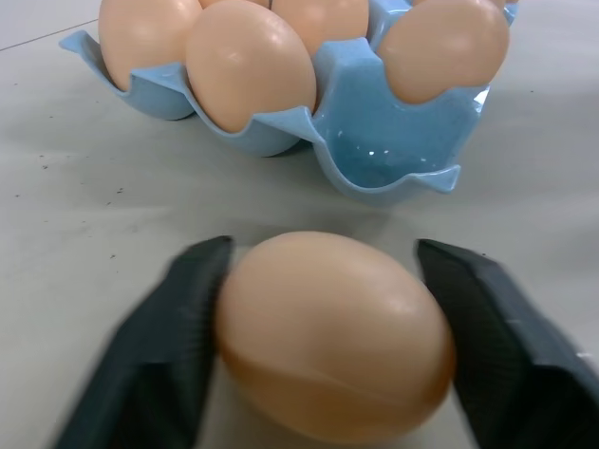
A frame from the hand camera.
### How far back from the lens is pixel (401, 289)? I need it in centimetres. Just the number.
7.5

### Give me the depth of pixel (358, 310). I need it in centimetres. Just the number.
7.0

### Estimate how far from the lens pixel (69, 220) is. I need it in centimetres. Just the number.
11.8

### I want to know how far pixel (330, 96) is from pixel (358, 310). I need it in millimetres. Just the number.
82

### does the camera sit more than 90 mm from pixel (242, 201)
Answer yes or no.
Yes

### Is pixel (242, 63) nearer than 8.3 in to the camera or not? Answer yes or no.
Yes

